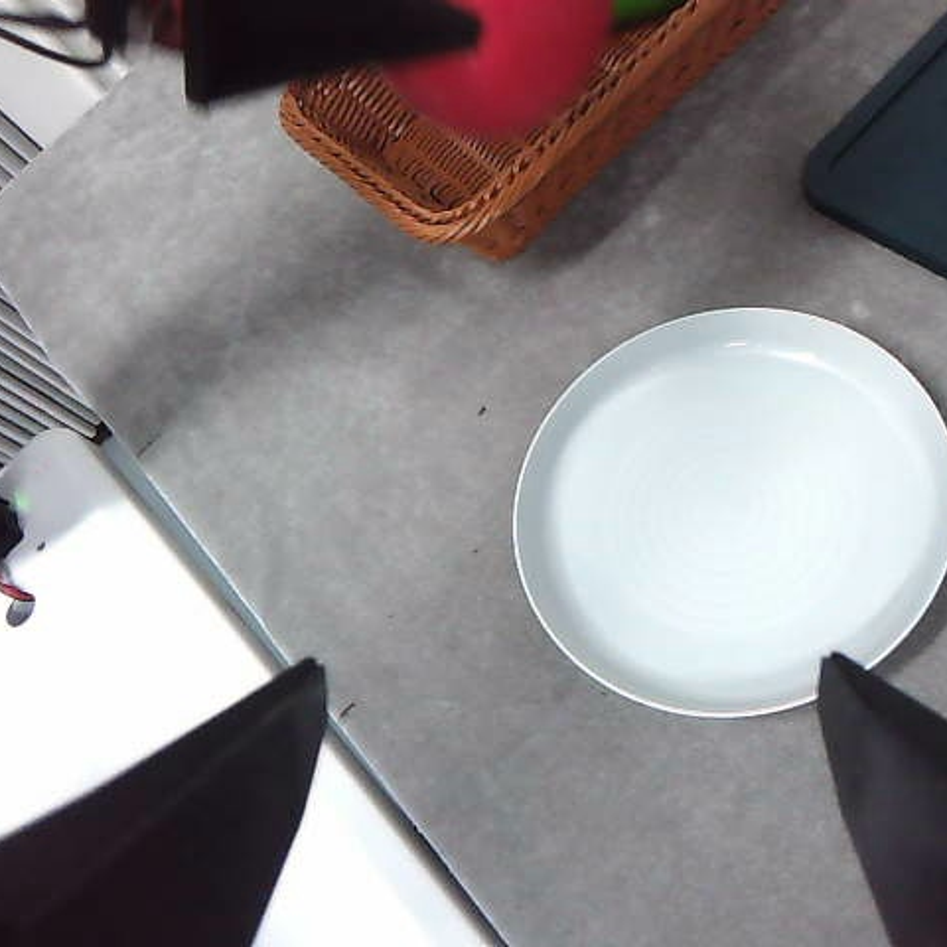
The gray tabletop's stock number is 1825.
**How far must the end effector move forward until its tips are level with the plate seen at (738, 509), in centimeters? Answer in a sentence.**
For the fingertips to be even with the plate seen at (738, 509), the arm must advance 24.8 centimetres.

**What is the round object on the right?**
A white plate

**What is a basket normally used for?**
It is used for holding or carrying things.

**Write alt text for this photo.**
A robot gripper's view of a gray tabletop with tableware, a woven container and a dark flat object.

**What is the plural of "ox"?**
Oxen

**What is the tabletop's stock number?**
The tabletop's stock number is 1825.

